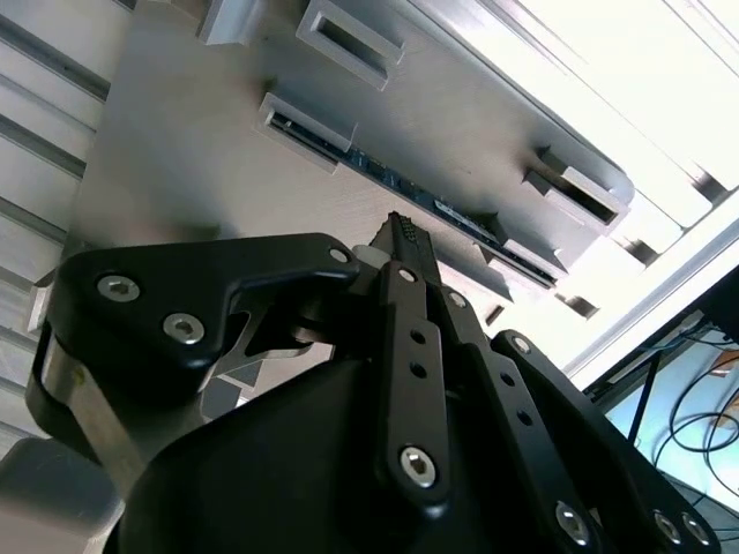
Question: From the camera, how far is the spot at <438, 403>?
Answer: around 8.1 cm

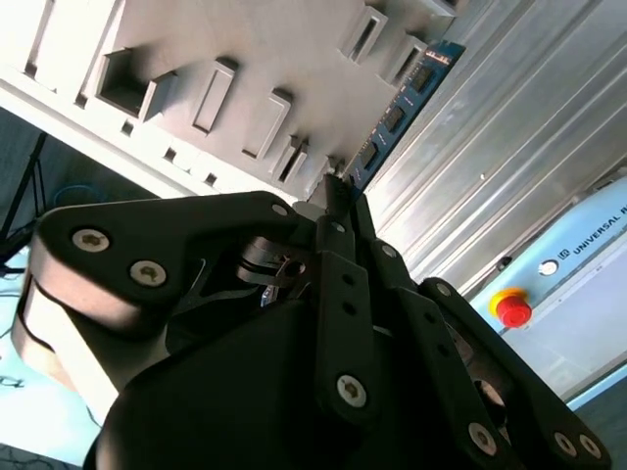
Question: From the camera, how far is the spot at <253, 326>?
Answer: around 7.8 cm

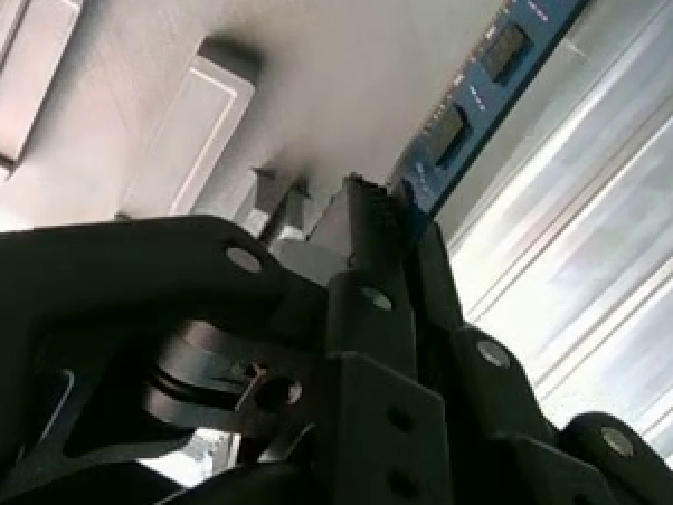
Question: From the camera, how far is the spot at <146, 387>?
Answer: around 11.1 cm

